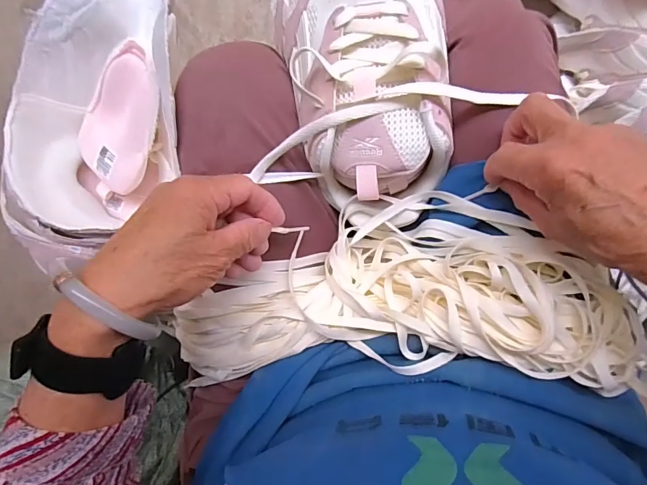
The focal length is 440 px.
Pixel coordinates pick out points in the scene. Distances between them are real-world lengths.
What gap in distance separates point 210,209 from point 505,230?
214 mm

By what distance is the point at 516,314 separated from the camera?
312 mm

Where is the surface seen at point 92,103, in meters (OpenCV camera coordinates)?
(-0.210, -0.125, 0.417)

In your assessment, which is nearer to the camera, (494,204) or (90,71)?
(494,204)

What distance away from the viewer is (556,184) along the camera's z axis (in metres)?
0.250

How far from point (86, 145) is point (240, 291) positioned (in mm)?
211

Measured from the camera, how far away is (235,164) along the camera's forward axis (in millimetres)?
334

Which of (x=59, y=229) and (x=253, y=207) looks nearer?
(x=253, y=207)

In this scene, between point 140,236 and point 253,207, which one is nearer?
point 140,236

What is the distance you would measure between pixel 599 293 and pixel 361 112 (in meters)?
0.214

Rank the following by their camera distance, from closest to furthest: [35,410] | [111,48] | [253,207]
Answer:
[35,410] → [253,207] → [111,48]

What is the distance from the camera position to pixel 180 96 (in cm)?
34.8

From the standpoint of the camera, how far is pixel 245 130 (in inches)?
13.09

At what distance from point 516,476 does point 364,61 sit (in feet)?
0.899

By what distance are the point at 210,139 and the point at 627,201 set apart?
273 mm

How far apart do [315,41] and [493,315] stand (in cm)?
23.4

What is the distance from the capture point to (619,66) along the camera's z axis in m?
0.577

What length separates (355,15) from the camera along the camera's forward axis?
306mm

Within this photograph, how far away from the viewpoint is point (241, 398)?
352 millimetres

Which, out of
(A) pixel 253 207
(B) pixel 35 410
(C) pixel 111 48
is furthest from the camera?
(C) pixel 111 48

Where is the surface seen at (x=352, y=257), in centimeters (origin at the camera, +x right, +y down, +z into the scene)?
(2.5, 1.4, 36.4)

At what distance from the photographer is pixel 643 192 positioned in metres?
0.237

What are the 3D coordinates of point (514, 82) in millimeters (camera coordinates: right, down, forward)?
(150, -124, 350)
